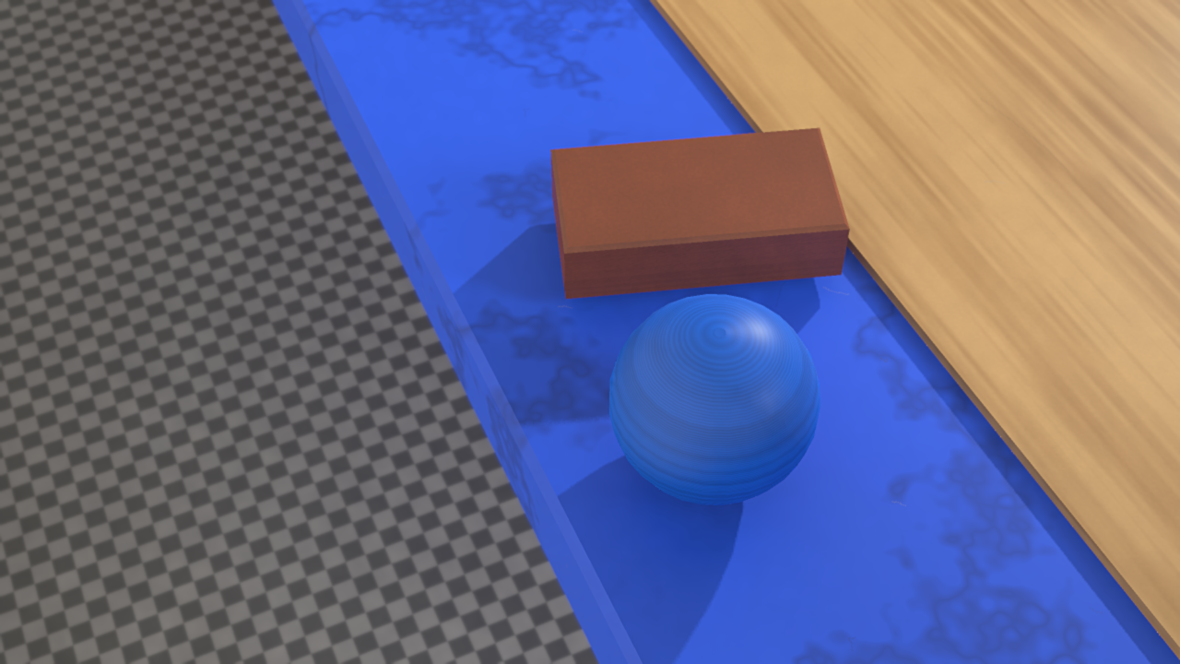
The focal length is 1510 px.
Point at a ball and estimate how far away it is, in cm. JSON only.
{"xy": [714, 399], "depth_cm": 26.6}
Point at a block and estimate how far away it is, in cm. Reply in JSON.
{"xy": [697, 213], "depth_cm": 31.8}
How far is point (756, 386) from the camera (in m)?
0.267
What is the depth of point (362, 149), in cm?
36.8
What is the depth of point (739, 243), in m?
0.316
